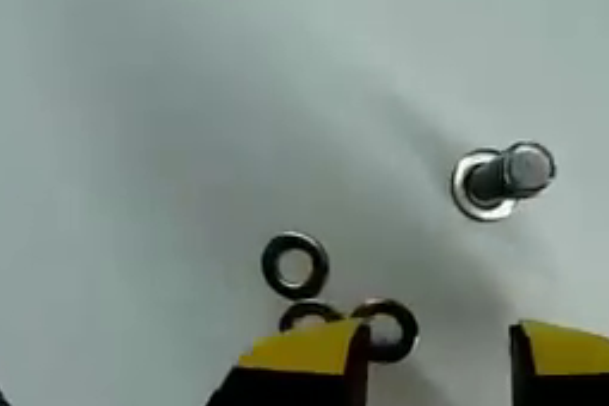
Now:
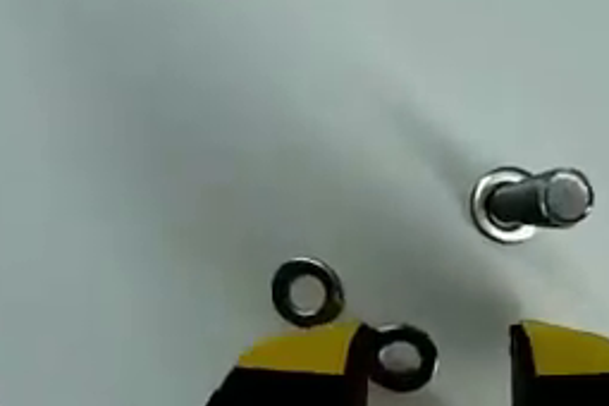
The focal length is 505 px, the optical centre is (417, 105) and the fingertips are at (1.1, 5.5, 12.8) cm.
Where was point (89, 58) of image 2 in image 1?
[91, 46]
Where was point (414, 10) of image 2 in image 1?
[402, 3]
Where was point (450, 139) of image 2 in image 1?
[436, 128]
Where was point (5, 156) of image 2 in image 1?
[9, 140]
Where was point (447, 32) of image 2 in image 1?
[433, 23]
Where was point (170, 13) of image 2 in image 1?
[170, 4]
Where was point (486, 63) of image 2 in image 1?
[468, 52]
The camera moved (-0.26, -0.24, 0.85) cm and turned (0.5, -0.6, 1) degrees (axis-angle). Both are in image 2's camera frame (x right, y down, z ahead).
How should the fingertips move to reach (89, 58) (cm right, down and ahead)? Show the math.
Same point in image 1: (91, 46)
Lens distortion: too large to triangulate
Depth by eye ~ 14.3 cm
Right of the camera ~ -11.0 cm
Down from the camera ~ -1.6 cm
Offset = (right, down, depth) - fingertips = (-11.0, -1.6, 14.3) - (1.1, 5.5, 12.8) = (-12.1, -7.1, 1.5) cm
Would closing now pinch that exact spot? no
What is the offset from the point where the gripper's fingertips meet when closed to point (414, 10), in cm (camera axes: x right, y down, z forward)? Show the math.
Same point in image 1: (402, 3)
Lens distortion: small
Corrected for the turn = (402, 3) rotated by (-0.5, 0.6, -1) degrees = (406, 8)
Parallax in x = 406 - 414 = -8 px, too small to triangulate
Depth by eye ~ 14.5 cm
Right of the camera = (x - centre x) * depth / focal length = (414 - 417) * 14.5 / 505 = -0.1 cm
Down from the camera = (y - centre y) * depth / focal length = (10 - 105) * 14.5 / 505 = -2.7 cm
Offset = (right, down, depth) - fingertips = (-0.1, -2.7, 14.5) - (1.1, 5.5, 12.8) = (-1.2, -8.2, 1.7) cm
Would closing now pinch that exact spot? no
